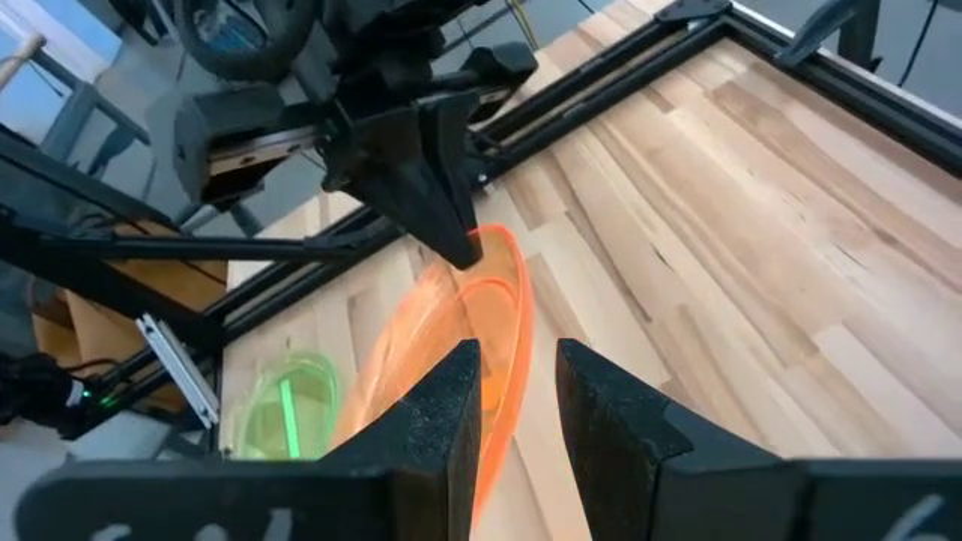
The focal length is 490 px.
the orange plate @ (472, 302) offset from gripper (L/R) (inches; positive means left)	+0.5
remaining gripper advance to the orange plate (inches)	4.2
